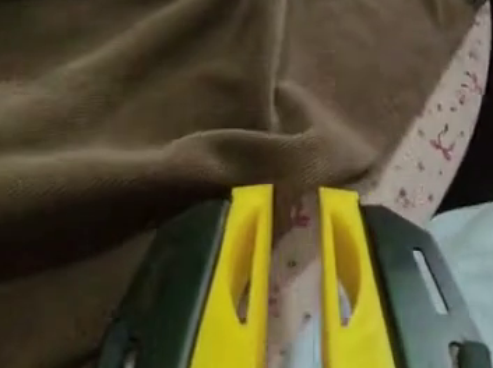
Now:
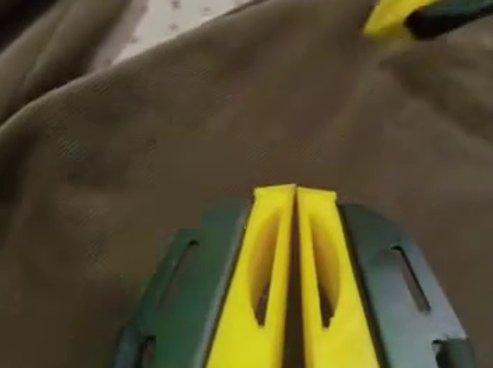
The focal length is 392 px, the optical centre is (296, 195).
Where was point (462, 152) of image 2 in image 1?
[317, 8]
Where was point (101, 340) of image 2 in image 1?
out of view
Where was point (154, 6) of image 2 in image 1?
out of view
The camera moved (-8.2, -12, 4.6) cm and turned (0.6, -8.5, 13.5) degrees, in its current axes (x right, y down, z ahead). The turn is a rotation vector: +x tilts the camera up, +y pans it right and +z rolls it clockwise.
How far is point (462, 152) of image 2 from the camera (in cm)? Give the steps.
Same point in image 1: (317, 8)
Lens distortion: too large to triangulate
Depth ~ 23.8 cm
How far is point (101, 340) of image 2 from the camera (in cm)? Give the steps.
Same point in image 1: out of view, so can't triangulate
Depth ~ 15.7 cm
